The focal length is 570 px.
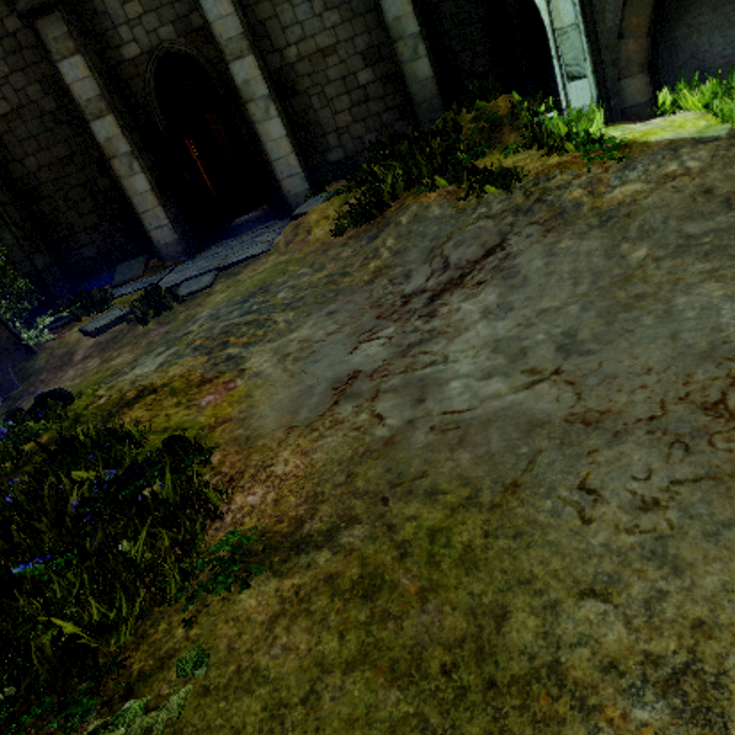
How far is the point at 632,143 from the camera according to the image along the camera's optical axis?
254 inches

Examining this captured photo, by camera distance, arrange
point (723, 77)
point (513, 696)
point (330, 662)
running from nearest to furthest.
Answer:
point (513, 696), point (330, 662), point (723, 77)

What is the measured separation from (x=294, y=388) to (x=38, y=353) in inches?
319

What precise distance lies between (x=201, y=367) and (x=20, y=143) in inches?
406

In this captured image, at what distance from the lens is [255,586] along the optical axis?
3182mm

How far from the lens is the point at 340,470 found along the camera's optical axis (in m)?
3.81

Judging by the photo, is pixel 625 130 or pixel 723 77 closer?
pixel 625 130

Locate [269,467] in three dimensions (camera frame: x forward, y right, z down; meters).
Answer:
(4.22, -0.69, 0.73)

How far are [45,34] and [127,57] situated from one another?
1417 millimetres

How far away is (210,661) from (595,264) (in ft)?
14.0

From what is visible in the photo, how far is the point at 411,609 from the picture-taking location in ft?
8.64

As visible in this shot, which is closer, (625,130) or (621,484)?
(621,484)

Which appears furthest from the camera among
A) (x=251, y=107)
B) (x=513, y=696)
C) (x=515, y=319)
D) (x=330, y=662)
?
(x=251, y=107)

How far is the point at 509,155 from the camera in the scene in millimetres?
8386

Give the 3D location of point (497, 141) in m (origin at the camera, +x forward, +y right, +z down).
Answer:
(9.49, 2.21, -3.78)

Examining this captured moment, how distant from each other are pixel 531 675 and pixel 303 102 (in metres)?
12.8

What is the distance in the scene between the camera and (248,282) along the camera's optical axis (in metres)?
10.1

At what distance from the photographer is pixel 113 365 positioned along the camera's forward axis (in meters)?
8.92

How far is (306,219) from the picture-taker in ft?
36.2

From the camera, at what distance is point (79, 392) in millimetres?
7788

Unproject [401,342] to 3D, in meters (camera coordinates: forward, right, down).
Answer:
(5.18, 0.33, -0.22)

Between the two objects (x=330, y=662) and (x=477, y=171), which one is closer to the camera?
(x=330, y=662)

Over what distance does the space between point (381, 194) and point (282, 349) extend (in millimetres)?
3705
